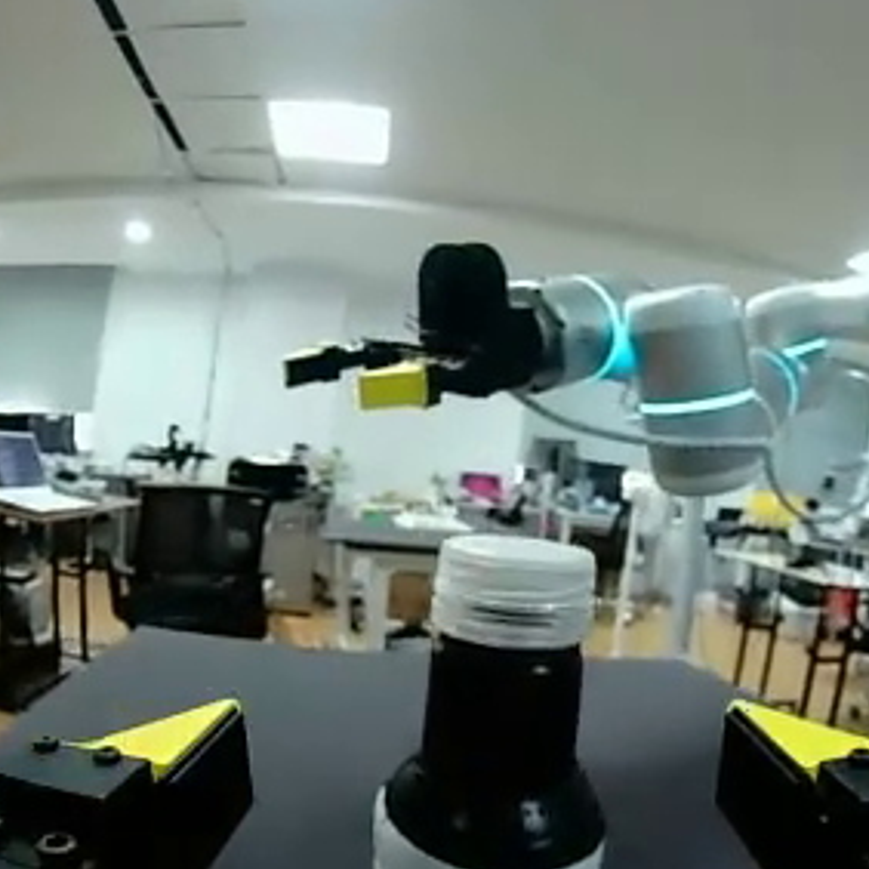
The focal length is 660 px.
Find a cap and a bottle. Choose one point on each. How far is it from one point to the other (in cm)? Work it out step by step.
Cap: pixel (506, 593), depth ≈ 14.4 cm
Bottle: pixel (488, 824), depth ≈ 13.7 cm
Difference across the image ≈ 5.6 cm
Depth difference = 14.4 − 13.7 = 0.7 cm
Straight-line distance = √(difference across the image² + depth difference²) = √(5.6² + 0.7²) = 5.6 cm
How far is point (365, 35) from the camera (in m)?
2.00
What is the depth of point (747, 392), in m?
0.52
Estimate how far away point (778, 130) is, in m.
2.36
